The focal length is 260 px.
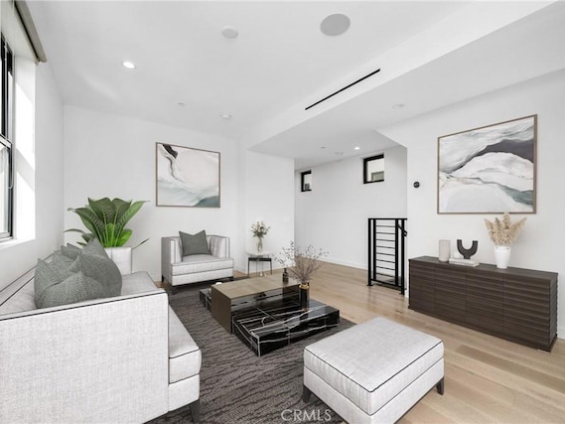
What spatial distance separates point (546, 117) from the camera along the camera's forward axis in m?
2.55

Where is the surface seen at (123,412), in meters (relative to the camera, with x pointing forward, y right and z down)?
(1.23, -0.74, 0.94)

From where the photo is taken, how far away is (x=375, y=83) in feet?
8.82

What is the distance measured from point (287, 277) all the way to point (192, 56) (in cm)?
269

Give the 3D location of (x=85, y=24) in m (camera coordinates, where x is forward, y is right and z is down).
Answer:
(2.31, -1.71, -1.64)

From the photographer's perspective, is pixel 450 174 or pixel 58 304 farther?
pixel 450 174

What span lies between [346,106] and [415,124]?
116 cm

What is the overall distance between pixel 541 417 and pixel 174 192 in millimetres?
5140

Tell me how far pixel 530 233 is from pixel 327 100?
2.70 m

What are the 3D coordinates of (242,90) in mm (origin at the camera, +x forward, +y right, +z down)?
(3480, -527, -1620)

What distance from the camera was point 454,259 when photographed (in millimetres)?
2966

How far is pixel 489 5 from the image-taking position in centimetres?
189

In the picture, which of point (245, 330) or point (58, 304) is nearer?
point (58, 304)

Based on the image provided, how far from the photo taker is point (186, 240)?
449 centimetres

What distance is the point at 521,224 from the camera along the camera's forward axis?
2.53 meters

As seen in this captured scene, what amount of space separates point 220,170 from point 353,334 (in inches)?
175

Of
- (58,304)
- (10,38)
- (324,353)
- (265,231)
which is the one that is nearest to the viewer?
(58,304)

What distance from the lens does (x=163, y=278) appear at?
4.54m

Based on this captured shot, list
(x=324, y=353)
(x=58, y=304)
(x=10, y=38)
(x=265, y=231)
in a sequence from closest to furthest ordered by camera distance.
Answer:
(x=58, y=304) → (x=324, y=353) → (x=10, y=38) → (x=265, y=231)

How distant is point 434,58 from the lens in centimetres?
221

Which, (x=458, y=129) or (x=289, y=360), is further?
(x=458, y=129)

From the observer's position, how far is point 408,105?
313 cm

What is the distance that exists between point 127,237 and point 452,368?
402 centimetres
